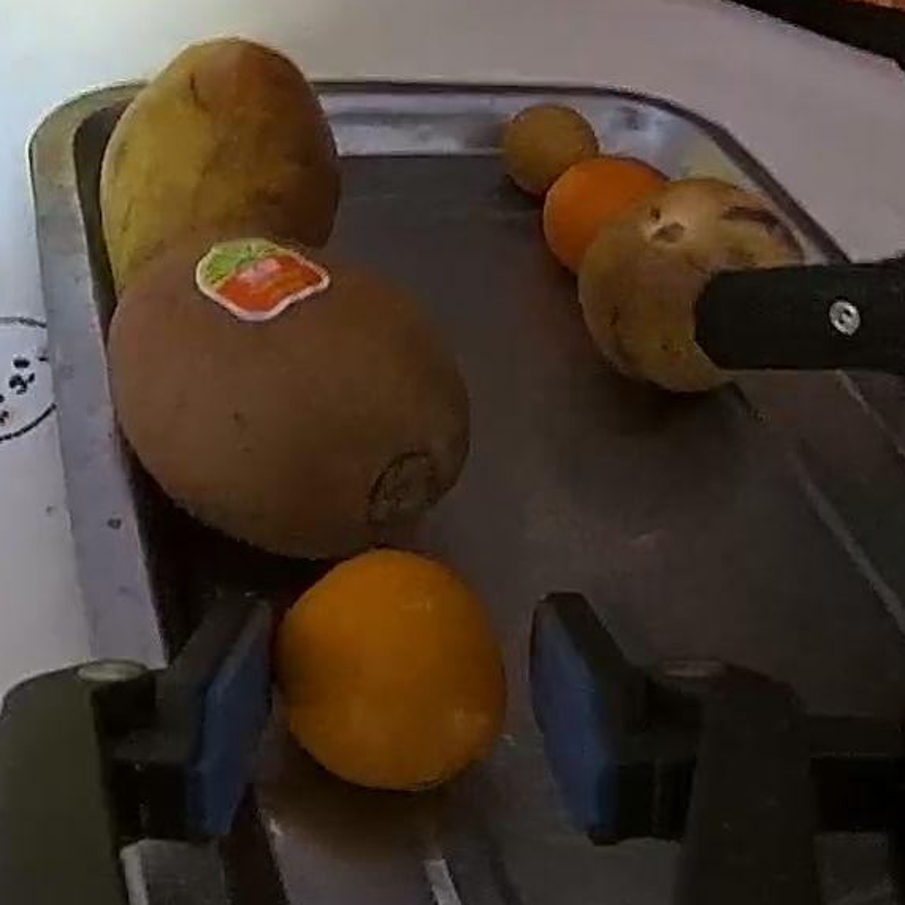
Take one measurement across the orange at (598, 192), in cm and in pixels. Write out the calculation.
Real size: about 3.0 cm
Endpoints: (547, 242), (633, 160)
Size in pixels = sqrt((633 - 547)^2 + (242 - 160)^2) = 119 px
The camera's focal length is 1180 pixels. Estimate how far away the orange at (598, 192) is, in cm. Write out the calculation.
Distance = focal length * real size / size in pixels = 1180 * 3.0 / 119 = 29.7 cm
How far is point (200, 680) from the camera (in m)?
0.106
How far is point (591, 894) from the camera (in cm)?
16.0
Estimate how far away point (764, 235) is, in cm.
24.1
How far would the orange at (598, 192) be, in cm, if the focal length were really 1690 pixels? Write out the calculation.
Distance = focal length * real size / size in pixels = 1690 * 3.0 / 119 = 42.6 cm
